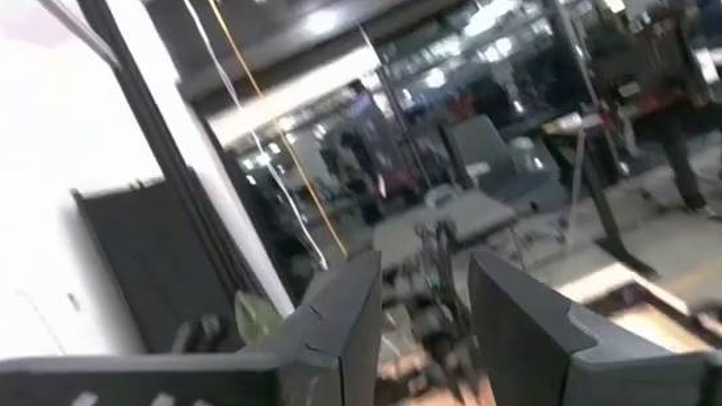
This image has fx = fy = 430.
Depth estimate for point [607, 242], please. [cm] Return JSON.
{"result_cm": 303}
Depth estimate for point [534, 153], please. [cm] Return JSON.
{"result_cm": 373}
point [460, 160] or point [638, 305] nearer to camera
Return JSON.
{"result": "point [638, 305]"}
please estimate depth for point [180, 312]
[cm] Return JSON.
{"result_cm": 325}
